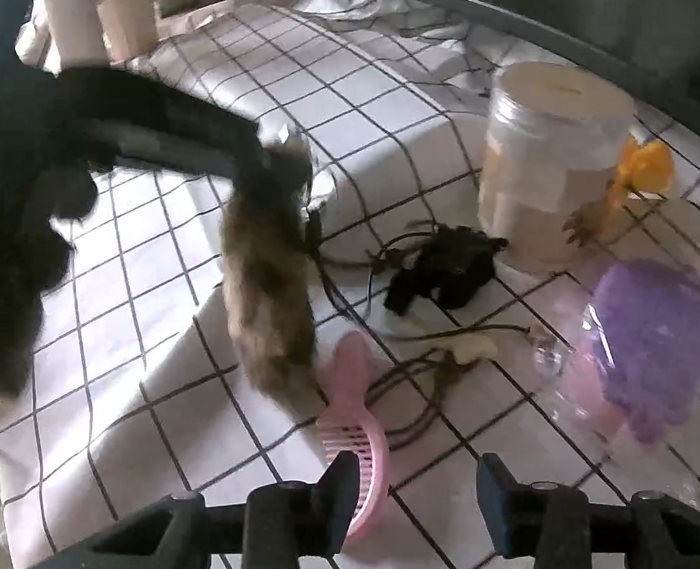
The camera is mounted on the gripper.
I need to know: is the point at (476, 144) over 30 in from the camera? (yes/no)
no
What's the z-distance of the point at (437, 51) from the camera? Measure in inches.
I'd estimate 16.6 in.
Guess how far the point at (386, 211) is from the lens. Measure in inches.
The depth is 11.5 in.
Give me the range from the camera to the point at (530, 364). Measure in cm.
It's 22.5 cm away.
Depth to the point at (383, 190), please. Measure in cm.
Close to 29.6 cm.
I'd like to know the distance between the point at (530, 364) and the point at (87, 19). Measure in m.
About 0.665 m apart.
